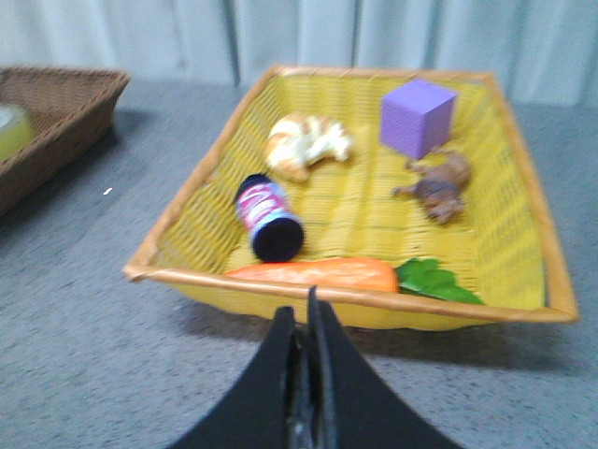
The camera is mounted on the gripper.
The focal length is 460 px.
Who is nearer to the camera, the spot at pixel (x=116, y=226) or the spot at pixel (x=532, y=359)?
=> The spot at pixel (x=532, y=359).
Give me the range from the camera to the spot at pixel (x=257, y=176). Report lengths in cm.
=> Approx. 42.5 cm.
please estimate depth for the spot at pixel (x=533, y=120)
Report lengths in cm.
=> Approx. 64.3 cm.
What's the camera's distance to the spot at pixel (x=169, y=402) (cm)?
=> Approx. 30.3 cm.
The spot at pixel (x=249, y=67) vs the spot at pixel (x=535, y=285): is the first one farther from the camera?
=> Yep.
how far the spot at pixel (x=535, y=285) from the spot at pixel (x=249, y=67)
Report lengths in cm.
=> Approx. 58.9 cm.
